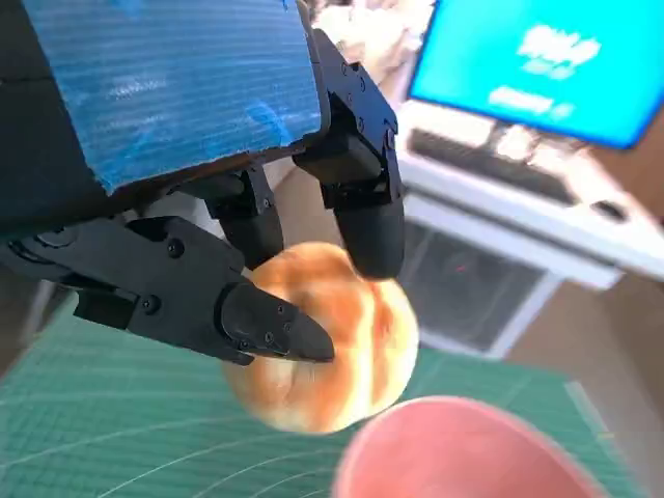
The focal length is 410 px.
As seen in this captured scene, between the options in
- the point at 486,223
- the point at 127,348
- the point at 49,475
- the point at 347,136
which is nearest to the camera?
the point at 347,136

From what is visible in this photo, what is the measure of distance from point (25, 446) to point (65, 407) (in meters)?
0.035

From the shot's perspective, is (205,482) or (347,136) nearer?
(347,136)

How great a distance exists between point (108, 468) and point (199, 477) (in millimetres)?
64

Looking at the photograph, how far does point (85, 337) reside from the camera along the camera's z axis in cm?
37.2

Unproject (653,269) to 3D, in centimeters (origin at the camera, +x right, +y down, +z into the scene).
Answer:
(70.0, 3.8, 87.4)

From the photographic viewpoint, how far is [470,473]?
323mm

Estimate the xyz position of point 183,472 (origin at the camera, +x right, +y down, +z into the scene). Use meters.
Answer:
(-0.111, 0.166, 0.302)

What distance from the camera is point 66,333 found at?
0.370 metres

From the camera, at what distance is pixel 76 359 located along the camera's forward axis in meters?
0.352

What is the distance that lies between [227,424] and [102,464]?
9.5 centimetres

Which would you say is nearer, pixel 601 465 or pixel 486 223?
pixel 601 465

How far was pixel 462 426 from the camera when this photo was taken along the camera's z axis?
1.054ft

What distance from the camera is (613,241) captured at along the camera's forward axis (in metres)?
0.865

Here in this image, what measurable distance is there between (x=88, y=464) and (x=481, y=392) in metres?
0.386

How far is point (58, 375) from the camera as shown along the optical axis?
1.101 feet

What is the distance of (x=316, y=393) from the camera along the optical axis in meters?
0.145

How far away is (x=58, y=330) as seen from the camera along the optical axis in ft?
1.214

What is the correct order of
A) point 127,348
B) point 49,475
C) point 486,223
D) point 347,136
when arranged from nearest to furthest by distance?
point 347,136 → point 49,475 → point 127,348 → point 486,223

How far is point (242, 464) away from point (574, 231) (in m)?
0.841

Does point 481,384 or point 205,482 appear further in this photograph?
point 481,384

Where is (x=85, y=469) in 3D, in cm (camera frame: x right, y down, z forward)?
(-17.3, 15.4, 28.5)

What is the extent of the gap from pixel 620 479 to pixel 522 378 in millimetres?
131
